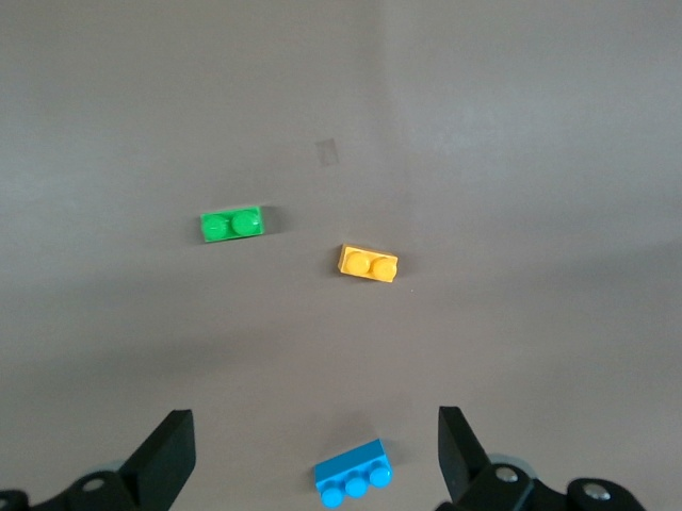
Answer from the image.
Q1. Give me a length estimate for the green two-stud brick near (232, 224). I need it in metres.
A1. Approx. 0.065 metres.

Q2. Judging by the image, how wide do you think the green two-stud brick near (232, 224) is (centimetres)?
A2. Approx. 3.1 centimetres.

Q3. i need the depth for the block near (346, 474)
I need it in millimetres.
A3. Approx. 504 millimetres.

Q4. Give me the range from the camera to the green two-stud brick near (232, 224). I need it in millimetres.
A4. Approx. 440 millimetres.

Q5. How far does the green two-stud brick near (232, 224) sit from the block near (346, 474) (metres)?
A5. Approx. 0.331 metres.

